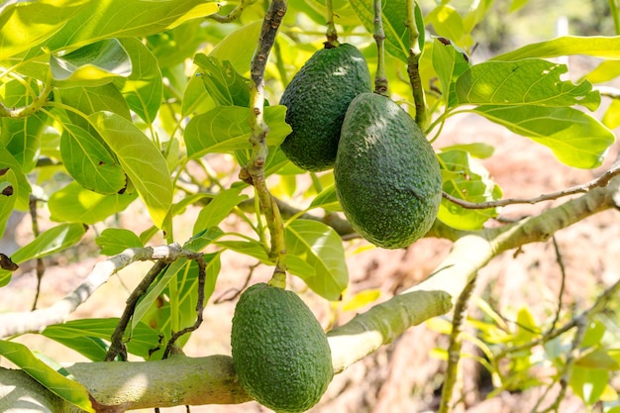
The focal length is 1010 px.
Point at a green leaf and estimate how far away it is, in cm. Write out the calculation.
Position in the image: (523, 85)
Endpoints: (457, 80), (597, 91)
Span in the image = sqrt((597 - 457)^2 + (91 - 80)^2) = 140 px
Real span: about 9.4 cm
Distance = focal length * real span / span in the image = 1010 * 9.4 / 140 = 67.8 cm
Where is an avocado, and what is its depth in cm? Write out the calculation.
Position in the image: (385, 172)
Endpoints: (367, 93), (401, 246)
Span in the image = sqrt((401 - 367)^2 + (246 - 93)^2) = 157 px
Real span: about 9.7 cm
Distance = focal length * real span / span in the image = 1010 * 9.7 / 157 = 62.4 cm
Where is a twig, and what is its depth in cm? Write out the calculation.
Position in the image: (40, 259)
Endpoints: (32, 195), (36, 308)
Span in the image = sqrt((36 - 32)^2 + (308 - 195)^2) = 113 px
Real span: about 10.8 cm
Distance = focal length * real span / span in the image = 1010 * 10.8 / 113 = 96.5 cm
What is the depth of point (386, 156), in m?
0.625
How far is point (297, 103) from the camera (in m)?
0.664
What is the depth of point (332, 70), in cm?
66.7
